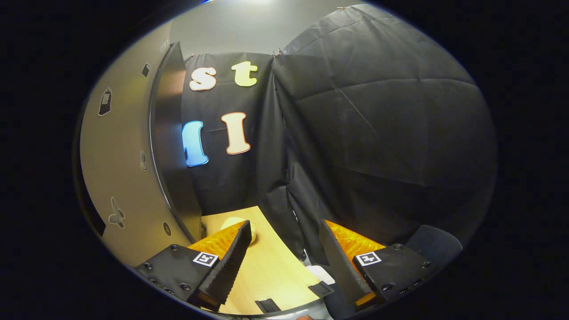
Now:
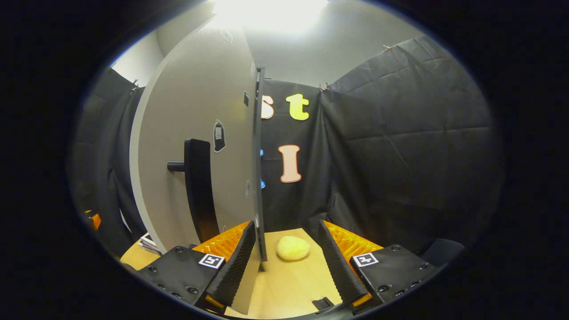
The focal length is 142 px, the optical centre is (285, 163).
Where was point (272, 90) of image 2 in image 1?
[216, 61]
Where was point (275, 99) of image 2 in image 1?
[218, 69]
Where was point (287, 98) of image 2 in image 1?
[232, 67]
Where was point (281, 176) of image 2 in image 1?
[227, 148]
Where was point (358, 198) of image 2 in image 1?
[315, 167]
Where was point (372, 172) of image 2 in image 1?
[326, 134]
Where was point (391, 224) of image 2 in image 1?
[358, 199]
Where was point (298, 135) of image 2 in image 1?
[244, 102]
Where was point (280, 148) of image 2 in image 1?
[223, 117]
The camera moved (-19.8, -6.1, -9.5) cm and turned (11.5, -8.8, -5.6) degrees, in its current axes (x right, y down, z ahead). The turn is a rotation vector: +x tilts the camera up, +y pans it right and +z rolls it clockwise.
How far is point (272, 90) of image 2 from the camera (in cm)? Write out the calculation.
In image 1: (216, 61)
Lens distortion: too large to triangulate
Estimated depth ≈ 104.3 cm
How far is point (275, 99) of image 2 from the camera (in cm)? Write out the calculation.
In image 1: (218, 69)
Lens distortion: too large to triangulate
Estimated depth ≈ 103.3 cm
